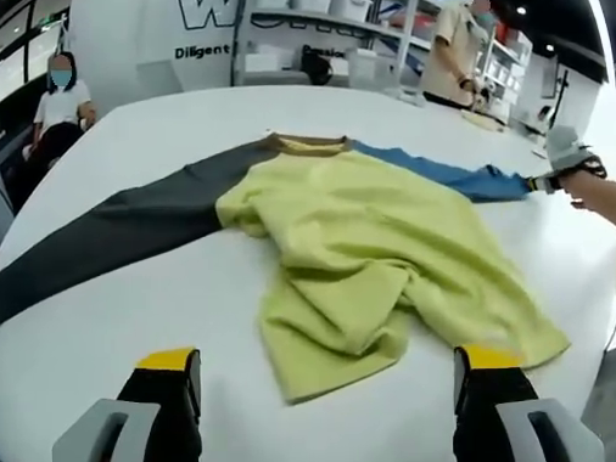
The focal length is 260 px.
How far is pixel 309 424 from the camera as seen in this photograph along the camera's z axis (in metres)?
0.113

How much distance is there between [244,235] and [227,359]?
11.5cm

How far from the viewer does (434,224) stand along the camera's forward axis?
254 mm

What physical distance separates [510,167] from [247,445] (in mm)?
774

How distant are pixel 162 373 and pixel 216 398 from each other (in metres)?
0.058

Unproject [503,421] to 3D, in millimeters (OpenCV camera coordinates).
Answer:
(54, 54, 42)

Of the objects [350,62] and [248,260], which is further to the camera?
[350,62]

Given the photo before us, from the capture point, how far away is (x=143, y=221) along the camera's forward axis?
0.216m

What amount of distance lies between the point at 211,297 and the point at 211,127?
0.395 m

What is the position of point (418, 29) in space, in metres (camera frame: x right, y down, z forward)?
(1.199, -2.357, 2.110)

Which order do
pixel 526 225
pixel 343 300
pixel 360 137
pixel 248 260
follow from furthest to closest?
pixel 360 137, pixel 526 225, pixel 248 260, pixel 343 300

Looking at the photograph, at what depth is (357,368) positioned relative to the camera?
0.457ft

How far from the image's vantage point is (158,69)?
1.365 meters

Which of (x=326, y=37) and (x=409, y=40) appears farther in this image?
(x=326, y=37)

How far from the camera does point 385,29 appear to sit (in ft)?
5.736

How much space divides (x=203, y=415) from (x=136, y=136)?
518 mm

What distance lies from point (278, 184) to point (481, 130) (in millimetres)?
1038

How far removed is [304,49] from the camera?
7.167 feet

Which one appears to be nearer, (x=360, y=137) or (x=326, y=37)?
(x=360, y=137)

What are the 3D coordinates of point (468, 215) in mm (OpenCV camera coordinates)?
(200, -20, 281)

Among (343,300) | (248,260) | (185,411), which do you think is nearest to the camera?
(185,411)

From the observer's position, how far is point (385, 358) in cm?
14.5

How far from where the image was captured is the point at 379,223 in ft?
0.816
